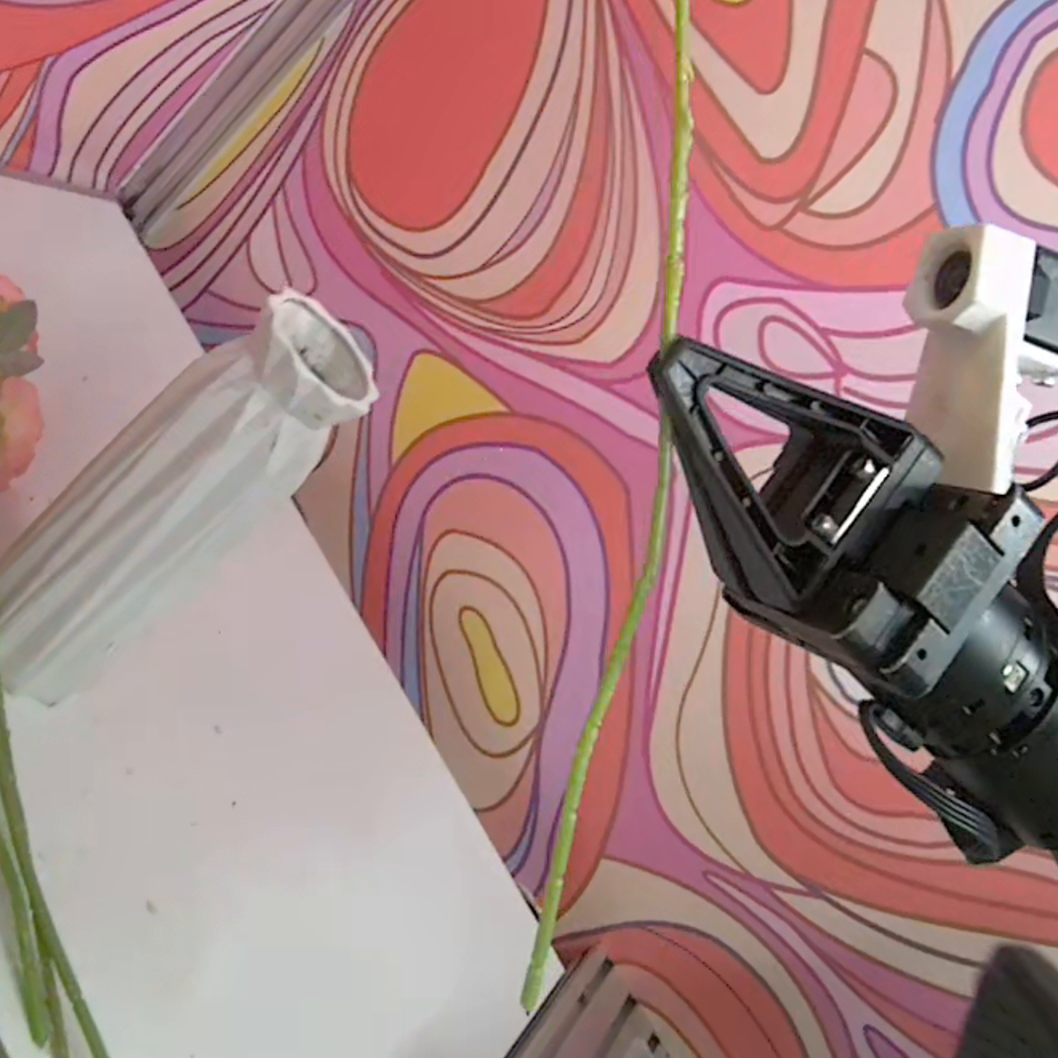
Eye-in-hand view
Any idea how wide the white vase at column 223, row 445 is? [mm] 75 mm.
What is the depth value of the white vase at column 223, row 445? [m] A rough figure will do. 0.49 m.
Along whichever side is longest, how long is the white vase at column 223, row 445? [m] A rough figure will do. 0.24 m.
